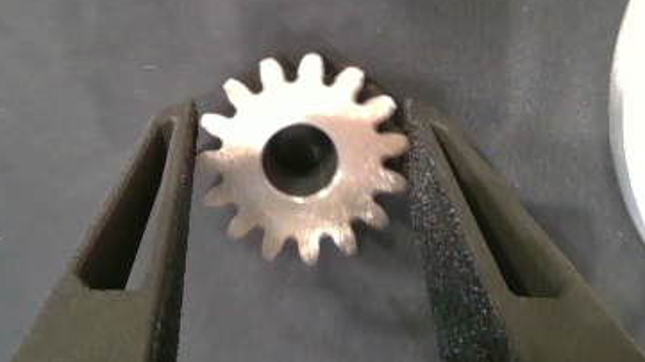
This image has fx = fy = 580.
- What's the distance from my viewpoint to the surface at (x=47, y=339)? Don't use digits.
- Seven centimetres.
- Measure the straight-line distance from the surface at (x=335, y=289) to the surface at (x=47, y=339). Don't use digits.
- Nine centimetres.
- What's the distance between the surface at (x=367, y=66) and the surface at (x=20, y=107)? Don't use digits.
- Nine centimetres.
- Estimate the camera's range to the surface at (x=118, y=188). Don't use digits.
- Nine centimetres.
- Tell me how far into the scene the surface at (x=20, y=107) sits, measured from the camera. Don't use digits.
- Thirteen centimetres.
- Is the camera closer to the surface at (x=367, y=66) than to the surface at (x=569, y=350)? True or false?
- False.
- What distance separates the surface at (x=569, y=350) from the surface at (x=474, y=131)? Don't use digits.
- Seven centimetres.
